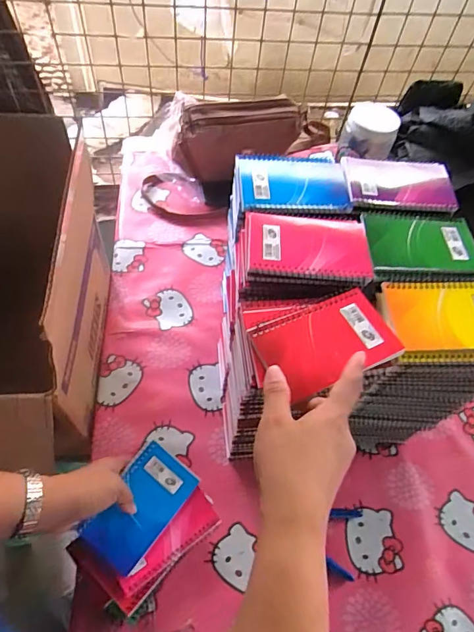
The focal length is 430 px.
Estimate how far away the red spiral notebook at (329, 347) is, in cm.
41.3
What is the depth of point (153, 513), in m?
0.514
